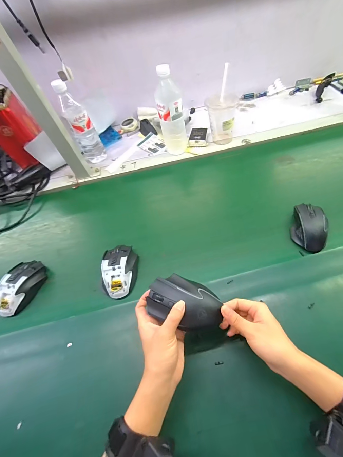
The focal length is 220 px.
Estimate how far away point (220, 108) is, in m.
0.61
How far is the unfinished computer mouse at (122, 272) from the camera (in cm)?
47.0
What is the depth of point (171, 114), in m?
0.60
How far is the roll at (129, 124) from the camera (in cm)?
81.1
